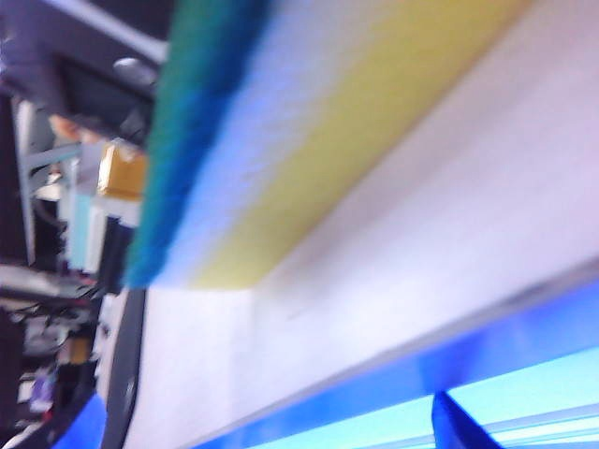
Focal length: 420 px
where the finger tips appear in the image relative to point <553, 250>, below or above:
below
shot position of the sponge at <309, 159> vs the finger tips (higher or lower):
higher
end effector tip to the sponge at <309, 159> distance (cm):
6
